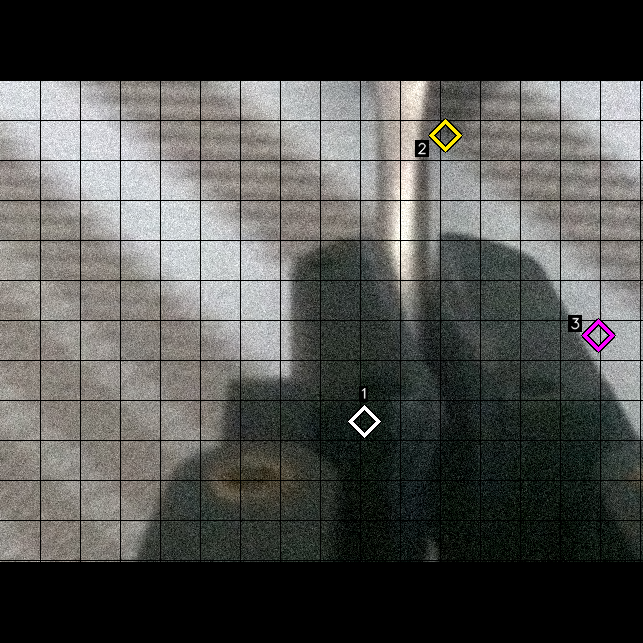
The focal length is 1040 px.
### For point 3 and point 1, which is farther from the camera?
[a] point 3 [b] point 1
[a]

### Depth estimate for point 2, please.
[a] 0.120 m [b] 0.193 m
[a]

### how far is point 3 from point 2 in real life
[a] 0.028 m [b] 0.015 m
[a]

